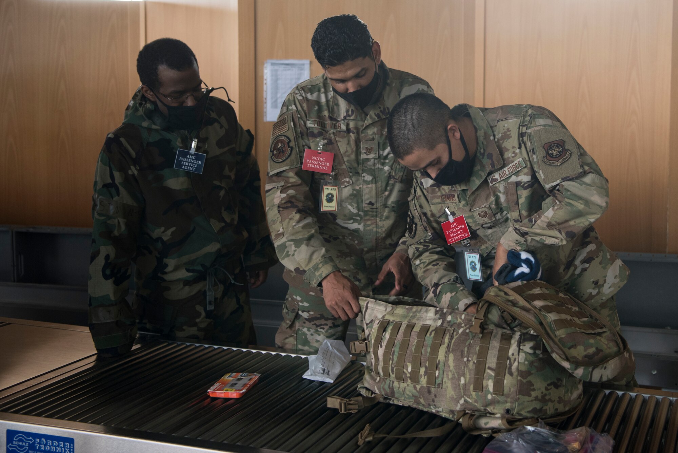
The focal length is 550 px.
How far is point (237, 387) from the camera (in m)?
1.262
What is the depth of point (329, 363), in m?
1.379
